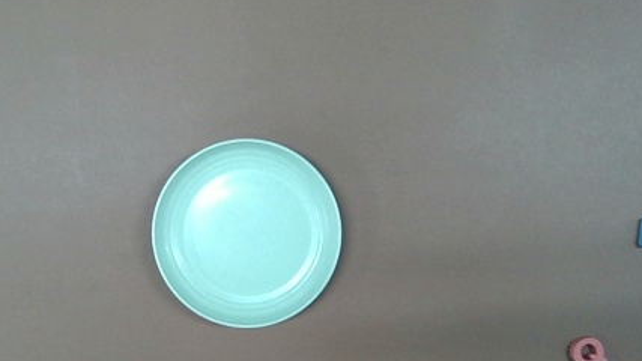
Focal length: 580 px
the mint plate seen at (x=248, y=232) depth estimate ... 63.2 centimeters
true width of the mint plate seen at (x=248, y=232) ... 20.1 centimeters
